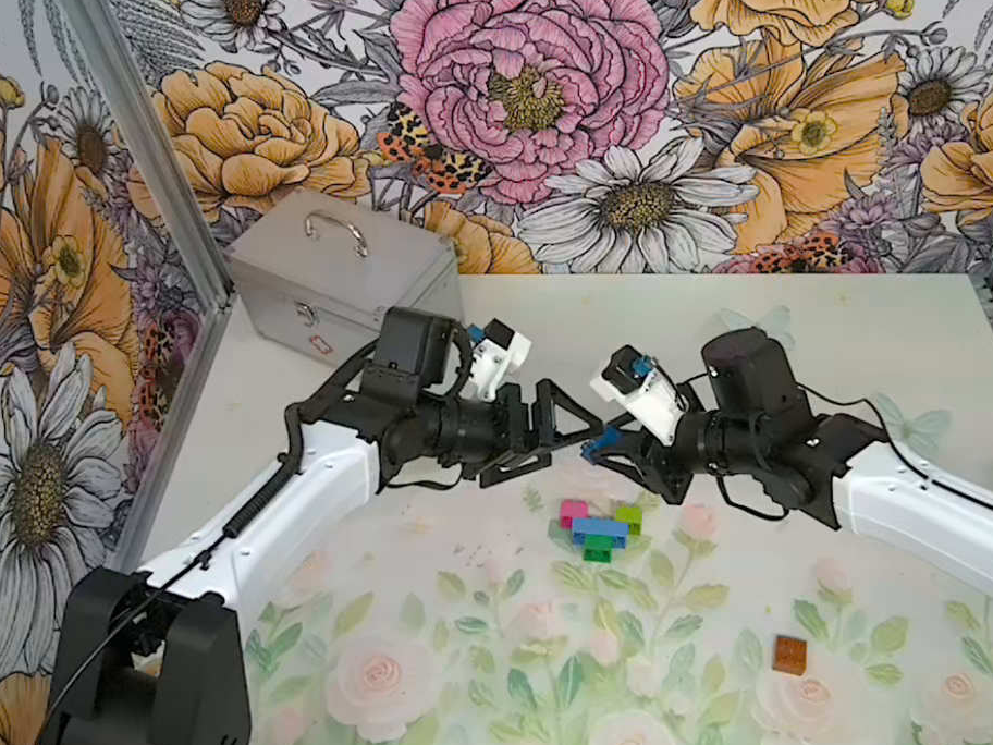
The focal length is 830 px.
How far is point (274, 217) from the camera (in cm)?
108.6
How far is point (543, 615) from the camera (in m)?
0.913
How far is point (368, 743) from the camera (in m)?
0.826
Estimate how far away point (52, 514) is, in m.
0.888
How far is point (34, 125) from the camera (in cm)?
86.1
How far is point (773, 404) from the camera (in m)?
0.667
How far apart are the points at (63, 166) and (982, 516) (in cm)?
96.2
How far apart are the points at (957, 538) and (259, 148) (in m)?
0.958
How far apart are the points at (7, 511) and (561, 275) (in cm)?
76.4
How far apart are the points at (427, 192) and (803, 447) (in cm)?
71.0
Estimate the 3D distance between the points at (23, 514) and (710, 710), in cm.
72.8
